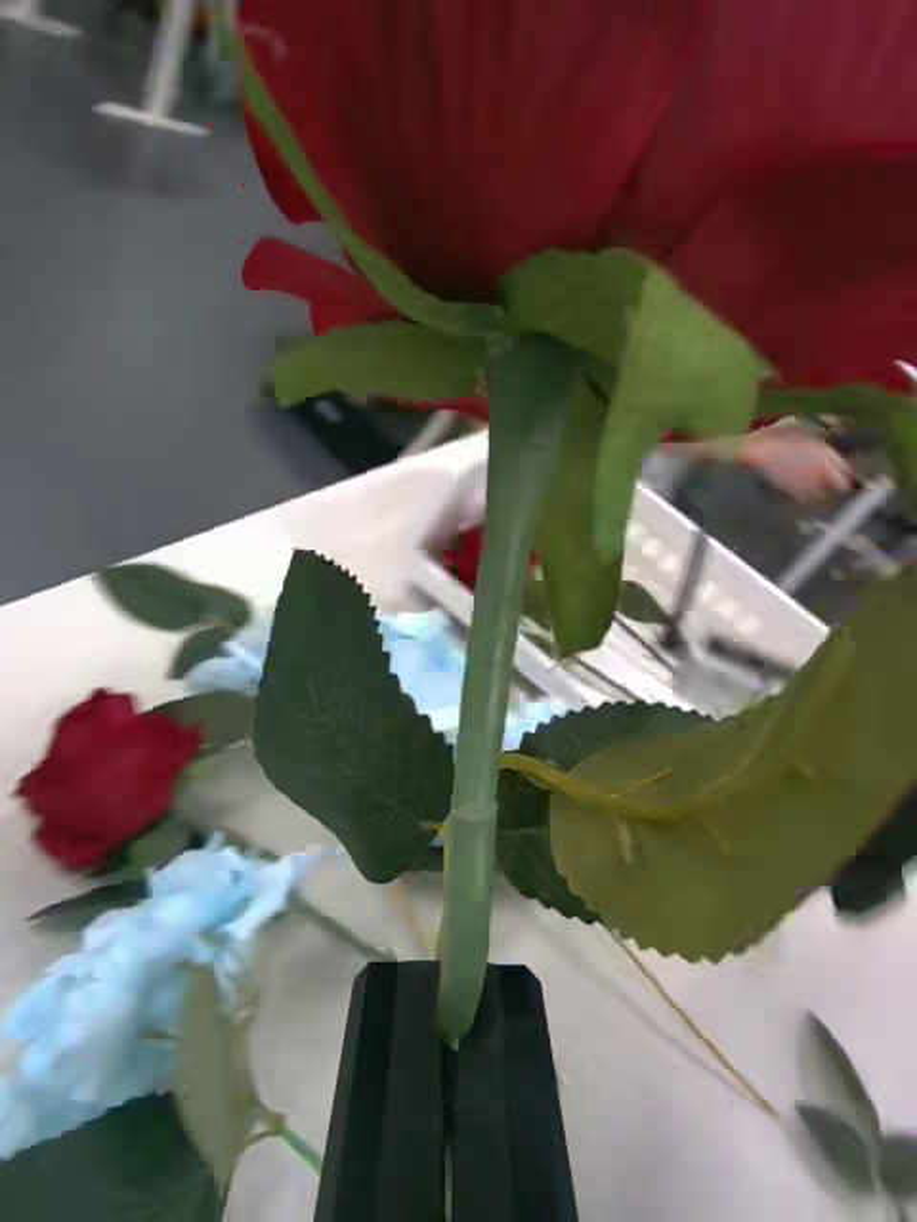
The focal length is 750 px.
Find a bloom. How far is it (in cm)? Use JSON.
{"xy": [113, 1020], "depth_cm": 22.6}
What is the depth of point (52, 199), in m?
2.585
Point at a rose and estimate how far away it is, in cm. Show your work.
Position in the image: (104, 774)
Endpoints: (54, 856), (147, 713)
Span in the image = √((147 − 54)² + (856 − 713)²) = 171 px
True span ≈ 7.5 cm
Depth = focal length × true span / span in the image = 750 × 7.5 / 171 = 32.9 cm
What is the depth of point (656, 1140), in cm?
39.5
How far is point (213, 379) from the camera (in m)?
2.243
